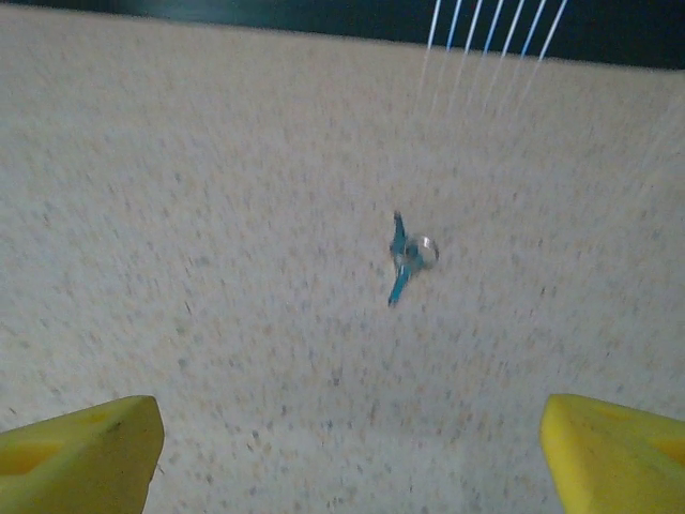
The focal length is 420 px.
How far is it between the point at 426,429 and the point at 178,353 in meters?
0.123

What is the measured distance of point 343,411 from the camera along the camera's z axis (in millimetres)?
191

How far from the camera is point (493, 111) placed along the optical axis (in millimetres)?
345

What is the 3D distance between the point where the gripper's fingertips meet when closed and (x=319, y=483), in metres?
0.099

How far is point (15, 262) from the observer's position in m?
0.229

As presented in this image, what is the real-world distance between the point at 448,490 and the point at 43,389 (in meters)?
0.186

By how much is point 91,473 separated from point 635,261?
29.1cm

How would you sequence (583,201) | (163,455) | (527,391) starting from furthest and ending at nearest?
1. (583,201)
2. (527,391)
3. (163,455)

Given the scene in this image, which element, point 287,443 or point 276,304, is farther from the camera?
point 276,304

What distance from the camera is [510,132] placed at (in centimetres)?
32.9

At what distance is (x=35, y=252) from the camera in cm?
23.5

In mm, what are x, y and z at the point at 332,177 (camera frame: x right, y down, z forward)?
(-8, -57, 286)

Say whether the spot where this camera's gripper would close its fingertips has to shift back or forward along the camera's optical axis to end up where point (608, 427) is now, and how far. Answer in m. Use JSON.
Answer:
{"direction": "back", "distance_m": 0.021}

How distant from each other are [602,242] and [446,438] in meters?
0.168

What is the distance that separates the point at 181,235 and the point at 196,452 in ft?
0.410

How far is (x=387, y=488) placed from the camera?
17.3cm

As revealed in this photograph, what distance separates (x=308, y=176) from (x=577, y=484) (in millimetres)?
239

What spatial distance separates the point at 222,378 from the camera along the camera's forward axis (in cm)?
19.7

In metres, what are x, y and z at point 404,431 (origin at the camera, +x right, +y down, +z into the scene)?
(0.027, 0.076, 0.187)

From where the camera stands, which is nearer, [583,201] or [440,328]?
[440,328]

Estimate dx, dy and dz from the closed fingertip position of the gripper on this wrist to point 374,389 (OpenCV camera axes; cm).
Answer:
(1.3, 2.6, 10.5)

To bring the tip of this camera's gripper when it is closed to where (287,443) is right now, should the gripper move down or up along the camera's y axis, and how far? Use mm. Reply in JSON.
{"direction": "down", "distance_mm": 45}

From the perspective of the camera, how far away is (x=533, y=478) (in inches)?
7.00

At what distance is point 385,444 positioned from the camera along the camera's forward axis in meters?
0.183

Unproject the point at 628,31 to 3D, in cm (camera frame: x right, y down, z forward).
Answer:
(26.2, -21.2, 38.2)

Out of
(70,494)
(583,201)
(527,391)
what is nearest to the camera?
(70,494)

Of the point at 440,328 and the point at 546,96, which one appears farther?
the point at 546,96
